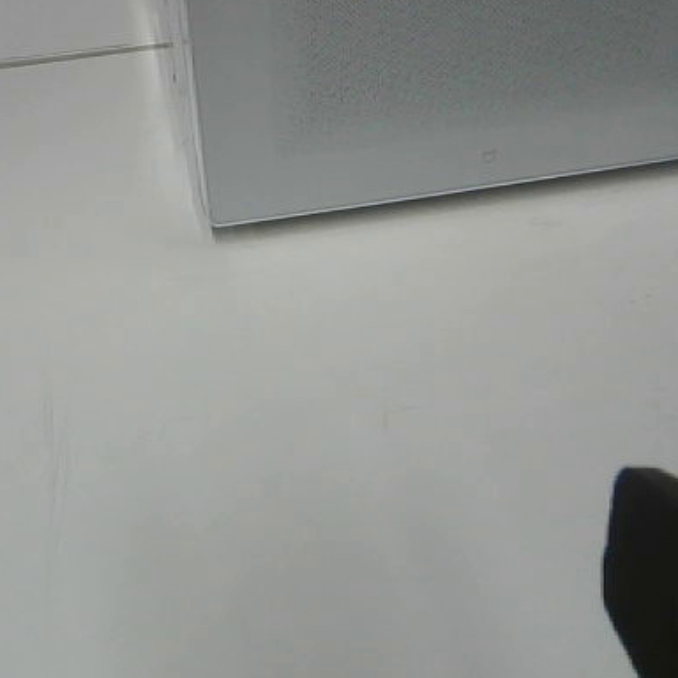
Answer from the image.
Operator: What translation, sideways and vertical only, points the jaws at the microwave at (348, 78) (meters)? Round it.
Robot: 0.05 m right; 0.03 m up.
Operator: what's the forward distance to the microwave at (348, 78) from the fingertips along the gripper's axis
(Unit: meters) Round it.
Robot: 0.38 m.
